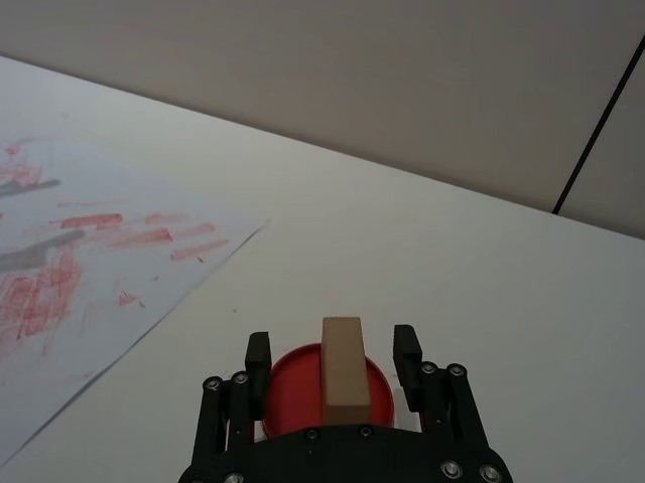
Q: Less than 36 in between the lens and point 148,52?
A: yes
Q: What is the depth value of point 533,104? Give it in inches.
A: about 13.0 in
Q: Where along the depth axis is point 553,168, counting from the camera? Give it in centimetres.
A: about 35.0 cm
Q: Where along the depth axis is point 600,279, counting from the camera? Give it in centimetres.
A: about 29.4 cm
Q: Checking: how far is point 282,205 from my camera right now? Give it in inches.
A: about 13.2 in
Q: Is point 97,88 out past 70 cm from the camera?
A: no
